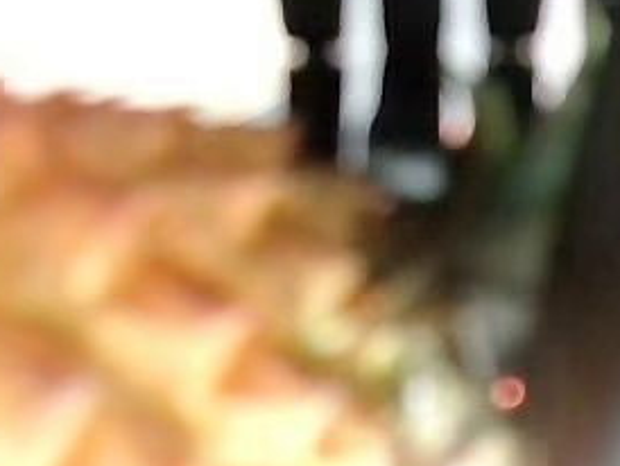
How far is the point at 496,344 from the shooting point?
0.329ft

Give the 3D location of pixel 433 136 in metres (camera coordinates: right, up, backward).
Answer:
(0.022, 0.017, -0.121)

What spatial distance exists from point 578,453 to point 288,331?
0.041 m

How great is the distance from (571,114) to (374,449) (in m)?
0.056

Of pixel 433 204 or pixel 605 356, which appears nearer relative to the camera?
pixel 605 356

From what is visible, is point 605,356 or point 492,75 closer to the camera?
point 605,356

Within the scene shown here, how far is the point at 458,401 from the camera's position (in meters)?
0.103

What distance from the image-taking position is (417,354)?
106 millimetres

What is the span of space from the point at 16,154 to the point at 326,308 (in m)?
0.044

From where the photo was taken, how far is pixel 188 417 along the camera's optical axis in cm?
9.3

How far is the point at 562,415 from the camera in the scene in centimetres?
8.3

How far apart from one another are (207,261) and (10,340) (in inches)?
0.90

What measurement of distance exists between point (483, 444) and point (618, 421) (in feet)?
0.104

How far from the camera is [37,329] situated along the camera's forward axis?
0.093m

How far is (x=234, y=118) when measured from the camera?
120mm

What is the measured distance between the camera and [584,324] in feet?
0.240

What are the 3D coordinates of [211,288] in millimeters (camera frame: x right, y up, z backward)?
(-12, -7, -97)

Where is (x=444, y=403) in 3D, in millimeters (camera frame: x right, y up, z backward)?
(20, -25, -103)

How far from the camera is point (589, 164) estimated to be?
6.3 centimetres

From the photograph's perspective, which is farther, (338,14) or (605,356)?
(338,14)
